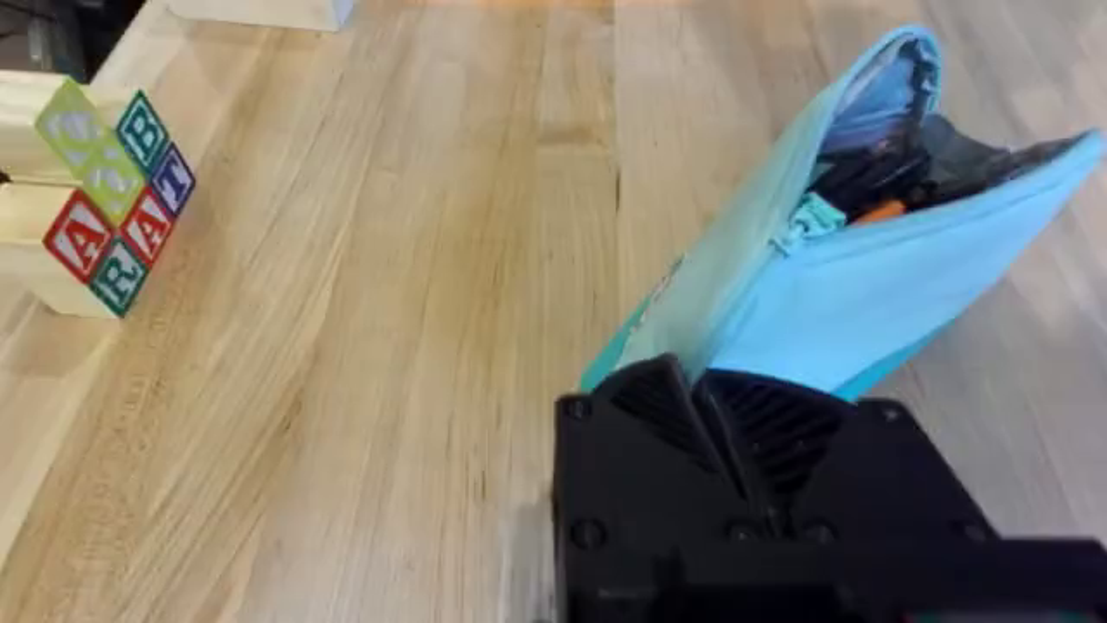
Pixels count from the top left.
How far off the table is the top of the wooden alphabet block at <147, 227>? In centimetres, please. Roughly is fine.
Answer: 3
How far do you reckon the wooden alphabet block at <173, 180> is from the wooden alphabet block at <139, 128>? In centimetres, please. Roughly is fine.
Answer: 3
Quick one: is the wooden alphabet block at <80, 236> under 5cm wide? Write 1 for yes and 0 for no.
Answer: 1
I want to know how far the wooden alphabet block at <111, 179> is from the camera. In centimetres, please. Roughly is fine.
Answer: 28
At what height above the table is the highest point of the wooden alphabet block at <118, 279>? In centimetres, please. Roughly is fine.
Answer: 3
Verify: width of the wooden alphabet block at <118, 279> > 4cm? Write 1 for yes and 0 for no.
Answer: 0
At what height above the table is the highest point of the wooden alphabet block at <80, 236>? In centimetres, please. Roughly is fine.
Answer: 6
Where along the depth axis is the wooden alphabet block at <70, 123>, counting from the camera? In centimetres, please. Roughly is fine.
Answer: 25
